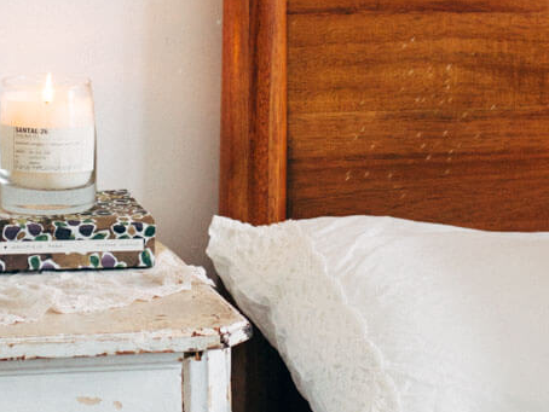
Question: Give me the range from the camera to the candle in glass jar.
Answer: 6.2 ft

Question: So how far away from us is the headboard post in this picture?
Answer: 6.5 ft

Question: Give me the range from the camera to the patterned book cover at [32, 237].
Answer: 6.1 ft

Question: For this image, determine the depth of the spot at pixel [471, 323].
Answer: 5.8 ft

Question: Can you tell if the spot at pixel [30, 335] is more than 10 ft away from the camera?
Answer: no

